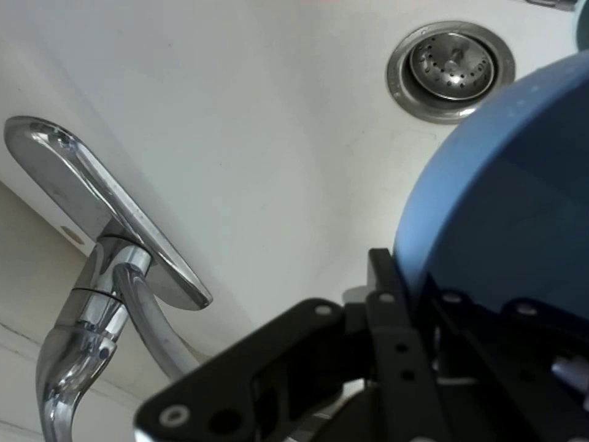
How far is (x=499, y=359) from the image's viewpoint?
0.299 feet

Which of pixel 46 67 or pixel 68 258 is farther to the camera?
pixel 68 258

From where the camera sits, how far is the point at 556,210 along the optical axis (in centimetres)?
18.0

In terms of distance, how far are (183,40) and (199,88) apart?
4.1cm

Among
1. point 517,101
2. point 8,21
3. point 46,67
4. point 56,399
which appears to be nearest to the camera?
point 517,101

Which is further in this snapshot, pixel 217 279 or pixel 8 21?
pixel 217 279

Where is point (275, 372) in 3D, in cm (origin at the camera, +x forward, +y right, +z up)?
(9.8, -0.4, -3.3)

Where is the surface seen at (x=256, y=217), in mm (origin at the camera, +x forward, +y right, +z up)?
(496, -41, 4)

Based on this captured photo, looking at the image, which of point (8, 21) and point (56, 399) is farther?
point (56, 399)

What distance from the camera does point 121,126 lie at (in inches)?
12.28

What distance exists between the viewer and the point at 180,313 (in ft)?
1.76

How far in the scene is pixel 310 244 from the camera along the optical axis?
61.2 cm

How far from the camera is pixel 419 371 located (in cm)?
8.8

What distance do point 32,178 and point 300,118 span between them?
0.876 ft

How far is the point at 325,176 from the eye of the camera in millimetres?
568

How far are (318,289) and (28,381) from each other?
14.27 inches

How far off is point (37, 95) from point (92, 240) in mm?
152

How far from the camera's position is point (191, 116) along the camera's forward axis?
0.37 meters

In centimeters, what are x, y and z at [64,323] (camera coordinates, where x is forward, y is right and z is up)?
(33.3, -16.7, -7.5)

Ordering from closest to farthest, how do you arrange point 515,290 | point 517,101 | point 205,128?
point 517,101 < point 515,290 < point 205,128

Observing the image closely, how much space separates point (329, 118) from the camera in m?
0.50

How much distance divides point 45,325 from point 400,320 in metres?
0.44

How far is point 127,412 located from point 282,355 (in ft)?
1.93
